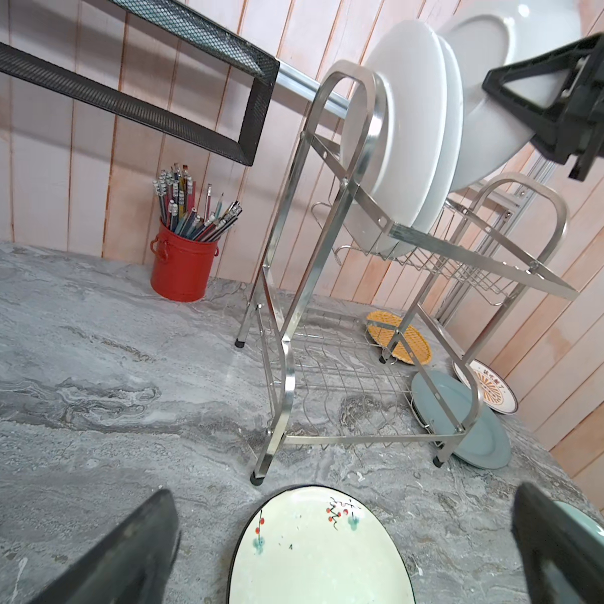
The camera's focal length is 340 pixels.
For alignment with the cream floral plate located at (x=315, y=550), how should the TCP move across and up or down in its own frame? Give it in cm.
Left by 2.8 cm, then down by 29.6 cm
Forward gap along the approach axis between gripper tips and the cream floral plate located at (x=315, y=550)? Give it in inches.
6.3 in
